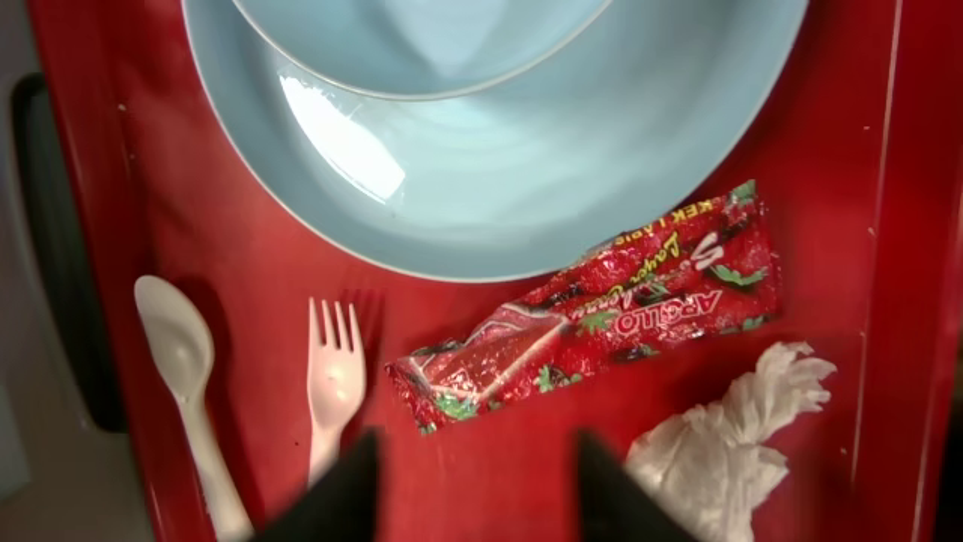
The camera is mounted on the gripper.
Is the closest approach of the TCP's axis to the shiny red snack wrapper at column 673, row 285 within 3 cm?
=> no
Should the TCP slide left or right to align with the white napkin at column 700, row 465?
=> right
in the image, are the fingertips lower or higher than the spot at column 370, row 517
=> higher
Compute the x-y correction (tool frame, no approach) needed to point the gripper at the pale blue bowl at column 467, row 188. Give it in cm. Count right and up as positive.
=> [-0.4, 2.6]
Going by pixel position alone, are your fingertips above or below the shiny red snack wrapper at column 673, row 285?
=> below
